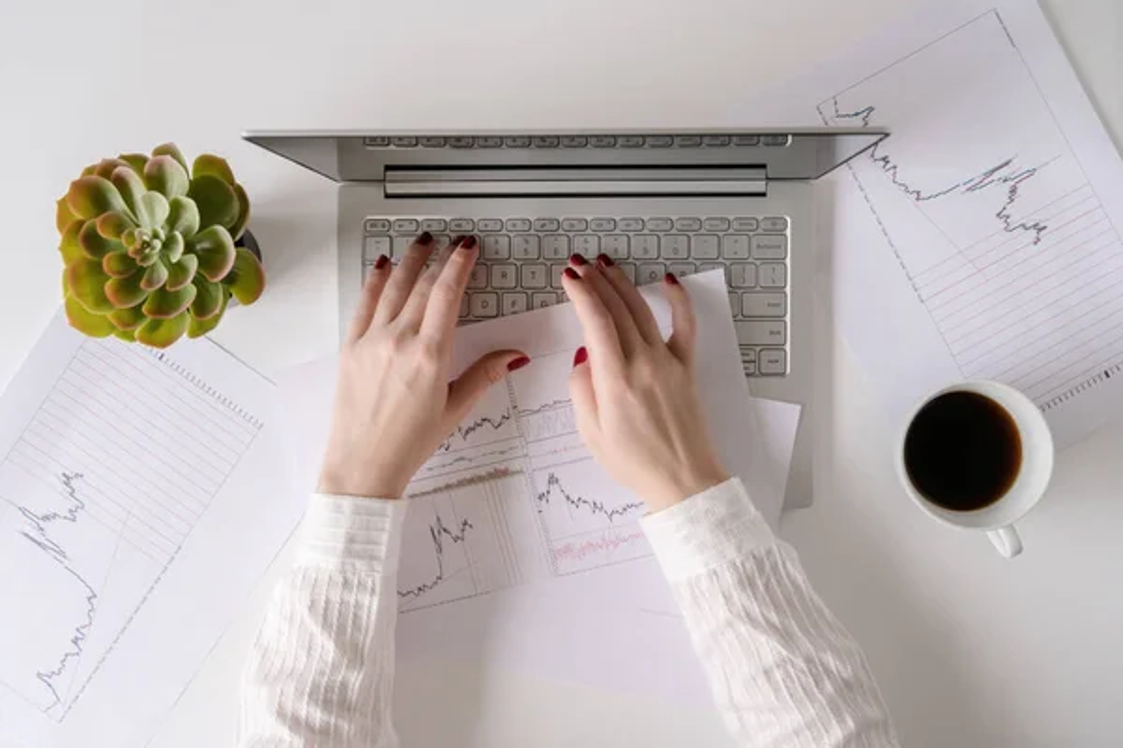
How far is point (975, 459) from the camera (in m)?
0.650
